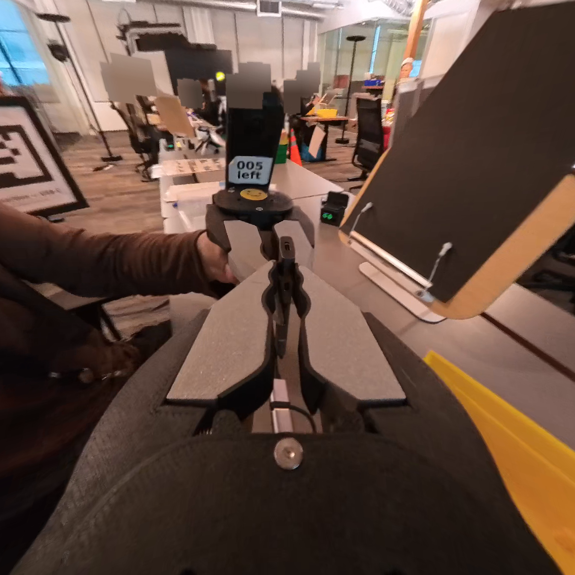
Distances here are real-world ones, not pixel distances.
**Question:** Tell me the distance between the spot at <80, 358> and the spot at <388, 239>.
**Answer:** approx. 0.621 m

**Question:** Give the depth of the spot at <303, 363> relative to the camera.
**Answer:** approx. 0.075 m

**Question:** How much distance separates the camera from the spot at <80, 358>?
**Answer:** approx. 0.438 m

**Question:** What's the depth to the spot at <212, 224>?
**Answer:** approx. 0.192 m

